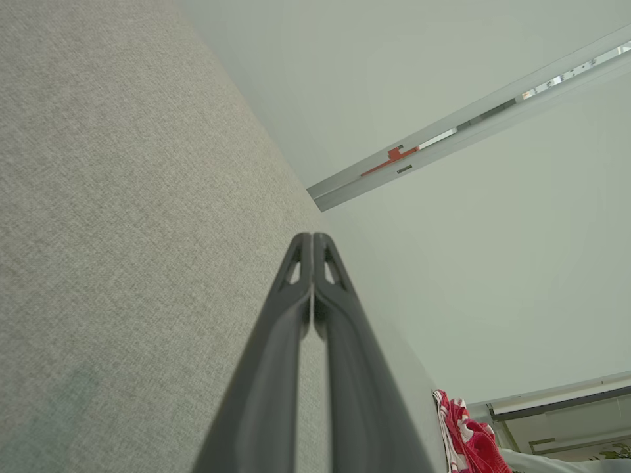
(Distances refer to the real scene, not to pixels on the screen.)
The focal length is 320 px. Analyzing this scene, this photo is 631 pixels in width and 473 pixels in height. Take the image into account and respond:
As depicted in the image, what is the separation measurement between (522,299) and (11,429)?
1.03 metres

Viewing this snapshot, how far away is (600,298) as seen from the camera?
0.85m

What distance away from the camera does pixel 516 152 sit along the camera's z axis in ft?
2.25

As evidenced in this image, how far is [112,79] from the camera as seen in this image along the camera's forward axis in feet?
0.69

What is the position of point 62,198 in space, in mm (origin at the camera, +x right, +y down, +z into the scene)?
(-130, -19, 155)

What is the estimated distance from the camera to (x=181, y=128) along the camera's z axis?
0.837ft

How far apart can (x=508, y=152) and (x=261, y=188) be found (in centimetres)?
60.3

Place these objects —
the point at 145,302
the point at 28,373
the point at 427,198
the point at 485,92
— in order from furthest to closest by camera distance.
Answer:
the point at 427,198
the point at 485,92
the point at 145,302
the point at 28,373

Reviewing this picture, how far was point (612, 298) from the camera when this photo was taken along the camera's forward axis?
0.84 metres

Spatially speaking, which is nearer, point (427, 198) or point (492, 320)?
point (427, 198)

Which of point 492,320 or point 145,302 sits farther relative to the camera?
point 492,320

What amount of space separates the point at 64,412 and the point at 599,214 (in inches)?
38.31

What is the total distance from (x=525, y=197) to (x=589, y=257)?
0.25 metres

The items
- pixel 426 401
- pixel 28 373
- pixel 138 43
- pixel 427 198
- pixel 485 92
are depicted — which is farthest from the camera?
pixel 427 198

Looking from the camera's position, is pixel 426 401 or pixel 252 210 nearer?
pixel 252 210

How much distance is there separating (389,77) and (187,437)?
2.207 feet

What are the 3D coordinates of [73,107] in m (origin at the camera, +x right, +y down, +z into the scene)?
(-0.144, -0.077, 0.177)

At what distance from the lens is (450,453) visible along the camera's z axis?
1.833 feet

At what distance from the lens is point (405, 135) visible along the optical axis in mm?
696

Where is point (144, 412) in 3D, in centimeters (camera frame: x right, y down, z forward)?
(-8.6, 8.9, 15.7)

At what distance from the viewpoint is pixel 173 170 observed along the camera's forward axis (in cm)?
22.8

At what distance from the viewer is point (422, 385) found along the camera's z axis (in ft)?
1.98

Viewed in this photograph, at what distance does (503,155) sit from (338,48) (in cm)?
41.4
